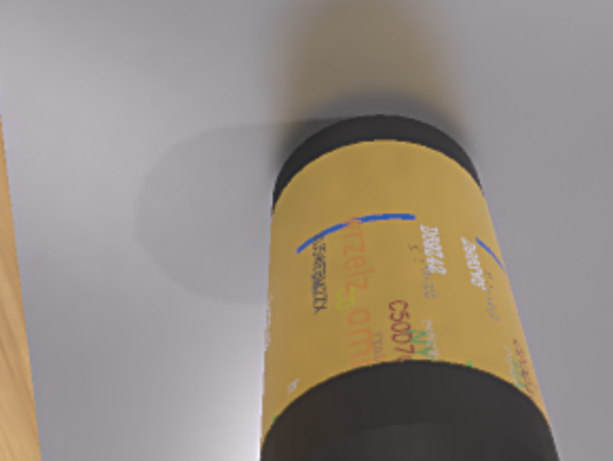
The estimated distance from the bottle @ (402, 426) to the spot at (168, 72) is 0.133 m.
Relative to the camera, the bottle @ (402, 426) sits at a depth of 0.181 m.
Of the spot at (168, 72) and the spot at (5, 322), the more distant from the viewpoint is the spot at (5, 322).
Of the spot at (341, 265) and the spot at (146, 108), the camera is farther from the spot at (146, 108).
Given the spot at (332, 144) and the spot at (326, 453), the farther one from the lens is the spot at (332, 144).
The depth at the spot at (514, 417) is 0.190 m.
